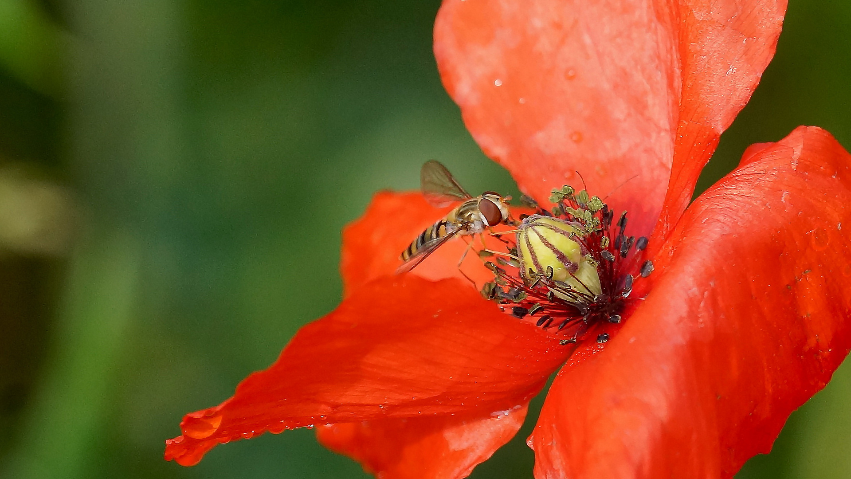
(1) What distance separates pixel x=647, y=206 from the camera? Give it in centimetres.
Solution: About 10.7 centimeters.
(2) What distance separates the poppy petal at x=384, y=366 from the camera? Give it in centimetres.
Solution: About 9.3 centimeters.
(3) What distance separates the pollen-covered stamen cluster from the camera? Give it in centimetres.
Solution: About 10.2 centimeters.
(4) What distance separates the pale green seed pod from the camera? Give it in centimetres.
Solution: About 10.1 centimeters.
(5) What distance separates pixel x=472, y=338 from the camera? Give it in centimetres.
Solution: About 9.5 centimeters.
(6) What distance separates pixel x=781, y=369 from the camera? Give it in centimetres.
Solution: About 8.5 centimeters.
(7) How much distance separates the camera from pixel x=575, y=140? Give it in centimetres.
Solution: About 10.9 centimeters.
